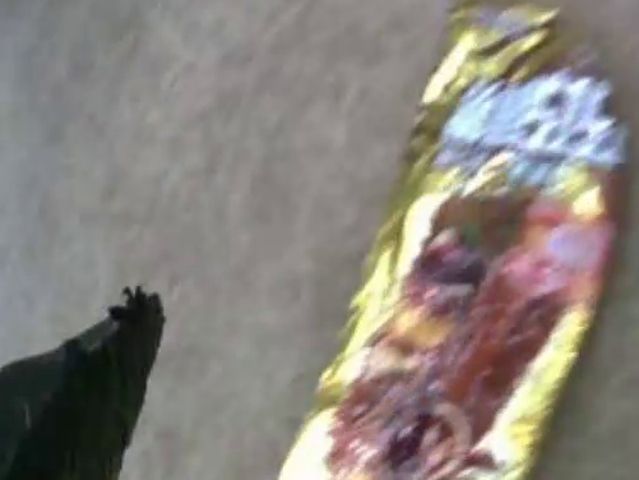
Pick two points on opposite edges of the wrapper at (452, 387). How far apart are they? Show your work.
True size ≈ 7.0 cm
Edges: (342, 345), (547, 423)
Size in pixels = √((547 - 342)² + (423 - 345)²) = 219 px
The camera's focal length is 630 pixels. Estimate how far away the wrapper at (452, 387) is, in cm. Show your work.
Distance from the camera = focal length · true size / size in pixels = 630 · 7.0 / 219 = 20.1 cm
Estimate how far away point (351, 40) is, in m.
0.257
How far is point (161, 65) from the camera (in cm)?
31.2
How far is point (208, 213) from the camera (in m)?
0.283
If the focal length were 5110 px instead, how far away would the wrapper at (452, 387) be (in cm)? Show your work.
Distance from the camera = focal length · true size / size in pixels = 5110 · 7.0 / 219 = 163.3 cm
